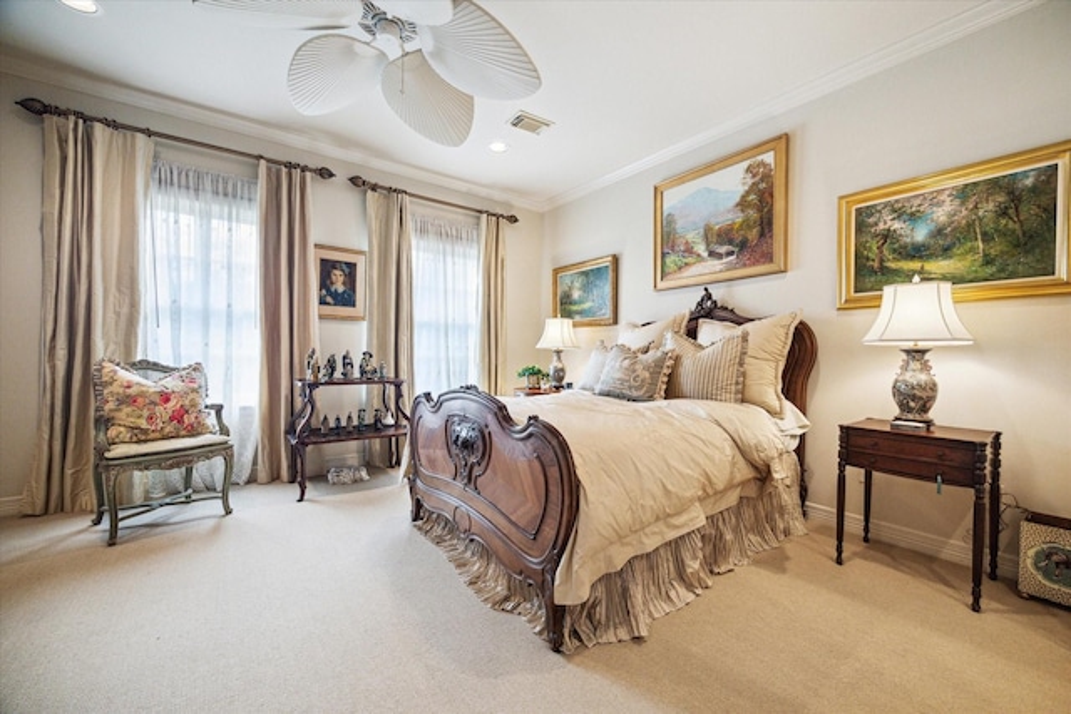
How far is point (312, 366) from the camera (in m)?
3.377
